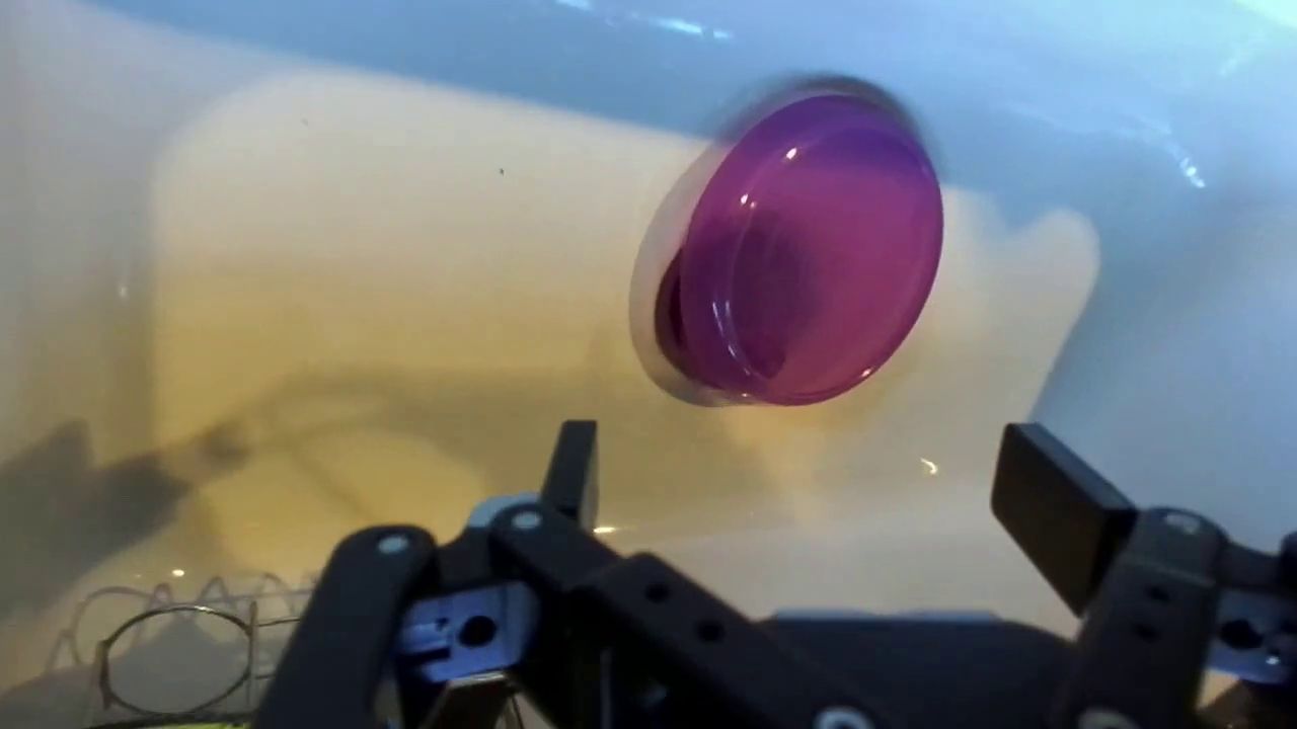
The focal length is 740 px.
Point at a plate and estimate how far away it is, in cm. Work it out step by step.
Location: (831, 254)
Endpoints: (745, 399), (876, 106)
Apparent size = √((876 − 745)² + (399 − 106)²) = 321 px
Real size ≈ 17.7 cm
Depth = focal length × real size / apparent size = 740 × 17.7 / 321 = 40.8 cm
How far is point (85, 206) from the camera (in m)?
0.291
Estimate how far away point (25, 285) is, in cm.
29.4
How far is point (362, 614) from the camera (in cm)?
9.3
